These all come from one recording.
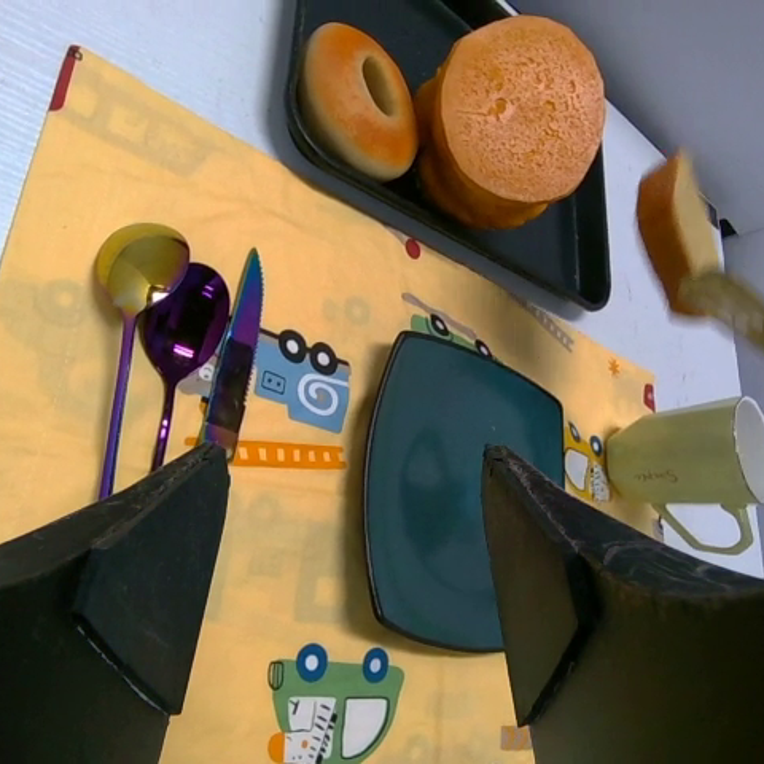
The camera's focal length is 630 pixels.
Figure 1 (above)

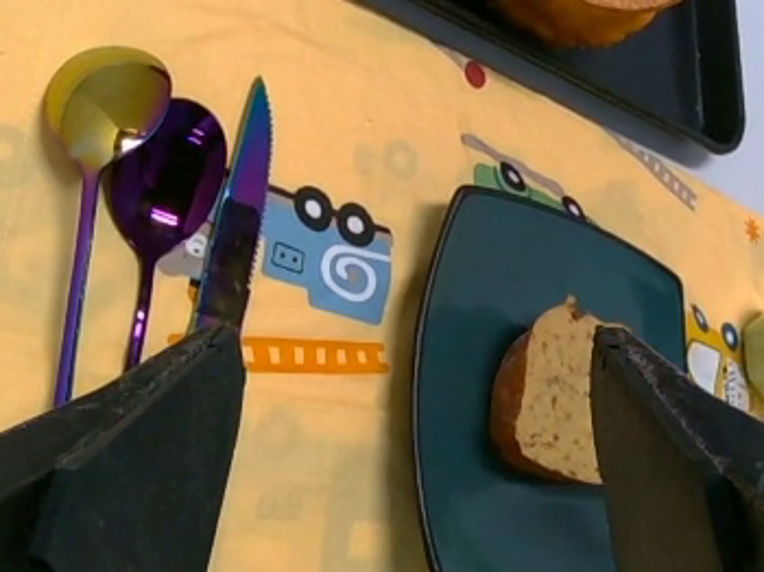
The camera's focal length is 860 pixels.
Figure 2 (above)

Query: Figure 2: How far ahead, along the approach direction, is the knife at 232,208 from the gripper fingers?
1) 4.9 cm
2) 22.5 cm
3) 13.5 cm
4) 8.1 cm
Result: 3
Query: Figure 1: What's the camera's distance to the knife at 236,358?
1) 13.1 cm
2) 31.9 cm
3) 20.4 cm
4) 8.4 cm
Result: 2
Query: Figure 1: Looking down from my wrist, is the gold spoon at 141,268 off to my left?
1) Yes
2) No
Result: 1
